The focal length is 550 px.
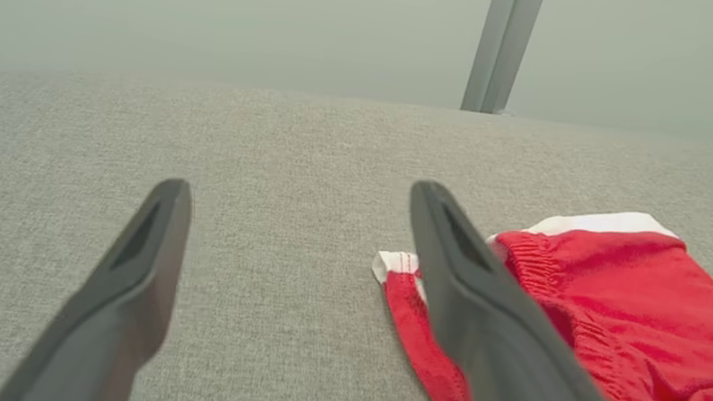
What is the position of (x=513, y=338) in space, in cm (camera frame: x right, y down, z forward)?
(2.2, 1.9, 8.1)

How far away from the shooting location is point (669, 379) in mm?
219

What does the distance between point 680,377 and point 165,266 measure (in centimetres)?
20.9

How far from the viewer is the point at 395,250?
30.9 centimetres

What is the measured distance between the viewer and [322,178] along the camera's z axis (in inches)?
13.88

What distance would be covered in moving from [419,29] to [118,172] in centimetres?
45.5

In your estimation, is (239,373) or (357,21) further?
(357,21)

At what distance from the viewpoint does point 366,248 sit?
12.06 inches

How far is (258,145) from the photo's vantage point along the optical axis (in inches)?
14.69

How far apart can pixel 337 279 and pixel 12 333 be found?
151 millimetres

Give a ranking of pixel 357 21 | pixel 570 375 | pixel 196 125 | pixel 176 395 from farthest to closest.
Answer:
pixel 357 21
pixel 196 125
pixel 176 395
pixel 570 375

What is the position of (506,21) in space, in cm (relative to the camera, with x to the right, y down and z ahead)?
(17.8, -21.4, 67.3)

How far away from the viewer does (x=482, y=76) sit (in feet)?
2.329

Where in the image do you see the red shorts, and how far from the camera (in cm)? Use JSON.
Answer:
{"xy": [667, 367], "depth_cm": 22.5}

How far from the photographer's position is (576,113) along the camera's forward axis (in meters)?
0.751

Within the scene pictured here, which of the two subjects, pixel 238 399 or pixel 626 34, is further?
pixel 626 34

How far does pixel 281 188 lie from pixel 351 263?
7.2cm

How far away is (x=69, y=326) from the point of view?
0.072 metres
